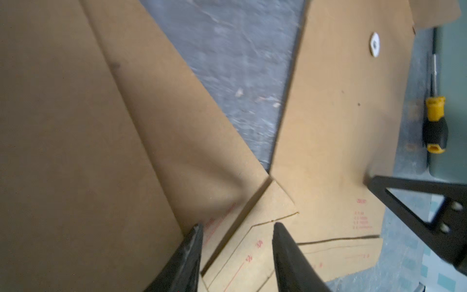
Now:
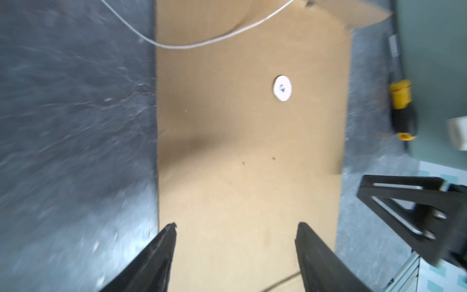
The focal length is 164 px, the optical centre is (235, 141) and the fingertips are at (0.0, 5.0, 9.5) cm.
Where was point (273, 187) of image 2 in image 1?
[354, 132]
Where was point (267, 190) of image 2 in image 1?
[350, 132]
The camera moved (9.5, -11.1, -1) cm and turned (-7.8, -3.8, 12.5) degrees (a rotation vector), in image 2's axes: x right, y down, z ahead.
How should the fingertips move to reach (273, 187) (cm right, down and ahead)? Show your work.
In image 1: (354, 132)
Lens distortion: small
With the camera's turn undone = (354, 132) rotated by (7.8, 3.8, -12.5) degrees = (367, 79)
Parallax in y = 79 - 187 = -108 px
Pixels from centre = 79 - 141 = -62 px
Depth = (focal length · move down - pixels from centre · move ahead) / parallax = (164 · (-11.1) - (-62) · (-1)) / (-108) = (-1820.4 - 62) / (-108) = -1882.4 / (-108) = 17.4 cm
Right of the camera ≈ 4.0 cm
Down from the camera ≈ 4.5 cm
Offset = (right, down, depth) - fingertips = (4.0, 4.5, 17.4) - (0.0, 5.0, 9.5) = (4.0, -0.5, 7.9) cm
Would the fingertips close on that exact spot? no
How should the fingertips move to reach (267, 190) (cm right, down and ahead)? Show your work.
In image 1: (350, 132)
Lens distortion: small
With the camera's turn undone = (350, 132) rotated by (7.8, 3.8, -12.5) degrees = (363, 80)
Parallax in y = 80 - 190 = -110 px
Pixels from centre = 80 - 141 = -61 px
Depth = (focal length · move down - pixels from centre · move ahead) / parallax = (164 · (-11.1) - (-61) · (-1)) / (-110) = (-1820.4 - 61) / (-110) = -1881.4 / (-110) = 17.1 cm
Right of the camera ≈ 3.3 cm
Down from the camera ≈ 4.8 cm
Offset = (right, down, depth) - fingertips = (3.3, 4.8, 17.1) - (0.0, 5.0, 9.5) = (3.3, -0.2, 7.6) cm
Would the fingertips close on that exact spot? no
